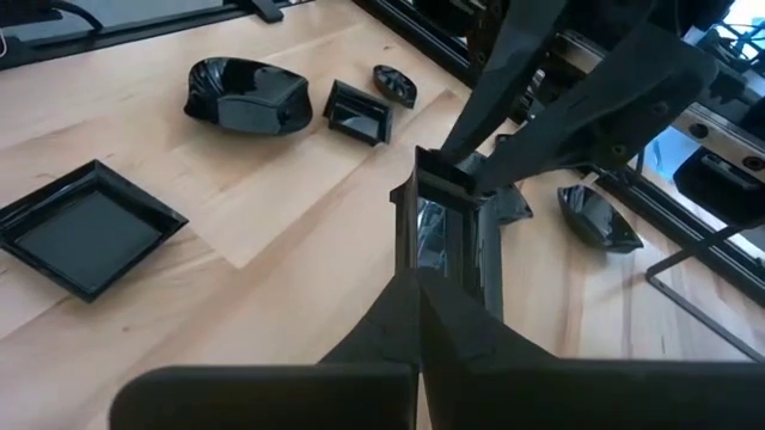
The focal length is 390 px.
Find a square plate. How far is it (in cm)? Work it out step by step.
Location: (89, 225)
Edge pixels: (52, 278), (120, 176)
Size in the image = sqrt((120 - 52)^2 + (278 - 176)^2) = 123 px
True size ≈ 6.4 cm
Depth = focal length * true size / size in the image = 390 * 6.4 / 123 = 20.3 cm
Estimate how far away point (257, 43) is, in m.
0.370
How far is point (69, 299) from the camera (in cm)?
18.1
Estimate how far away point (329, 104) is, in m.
0.340
